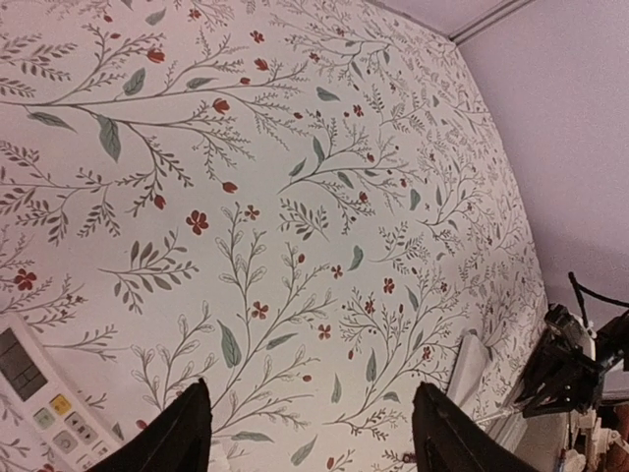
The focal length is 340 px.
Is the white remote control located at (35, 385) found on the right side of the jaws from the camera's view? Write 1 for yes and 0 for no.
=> 0
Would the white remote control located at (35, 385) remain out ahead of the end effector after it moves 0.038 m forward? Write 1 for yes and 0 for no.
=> 0
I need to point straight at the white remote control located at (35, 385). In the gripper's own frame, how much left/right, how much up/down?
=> left 0.153 m, then down 0.046 m
